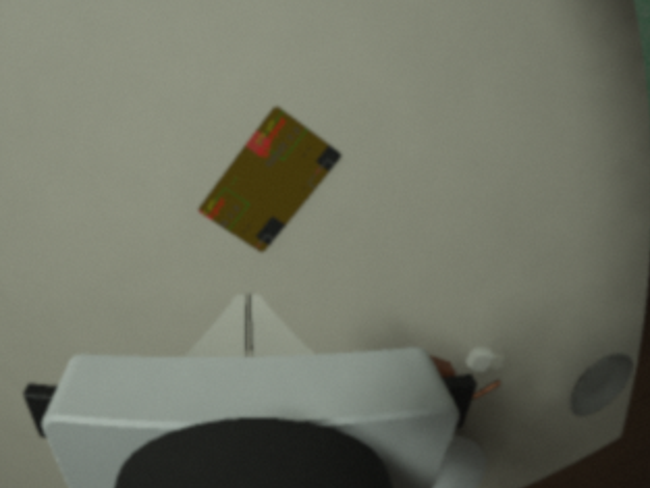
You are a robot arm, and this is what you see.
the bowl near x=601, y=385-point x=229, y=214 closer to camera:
point x=229, y=214
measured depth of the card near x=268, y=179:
29.7 cm
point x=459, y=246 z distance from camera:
34.2 cm
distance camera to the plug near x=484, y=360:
38.3 cm
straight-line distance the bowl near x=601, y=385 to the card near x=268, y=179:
42.4 cm
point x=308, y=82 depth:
27.5 cm
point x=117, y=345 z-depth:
33.8 cm
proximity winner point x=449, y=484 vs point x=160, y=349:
point x=160, y=349
